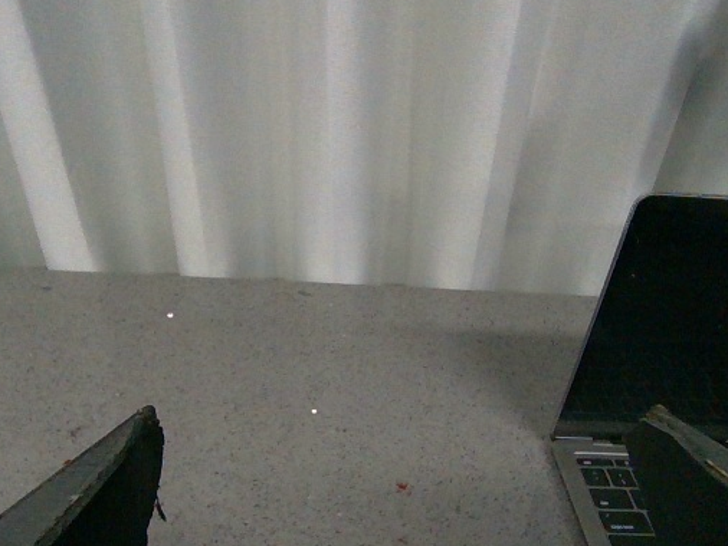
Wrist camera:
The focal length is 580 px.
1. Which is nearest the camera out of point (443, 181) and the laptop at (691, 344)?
The laptop at (691, 344)
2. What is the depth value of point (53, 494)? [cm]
About 7.1 cm
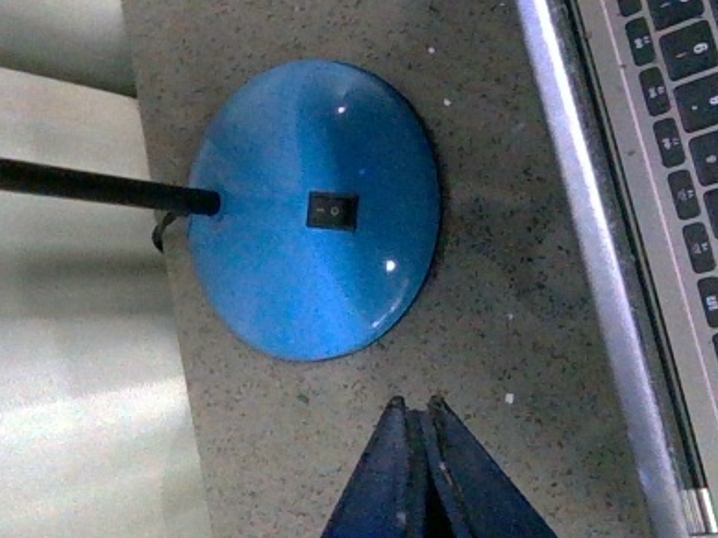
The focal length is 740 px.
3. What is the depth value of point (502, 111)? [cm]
About 29.8 cm
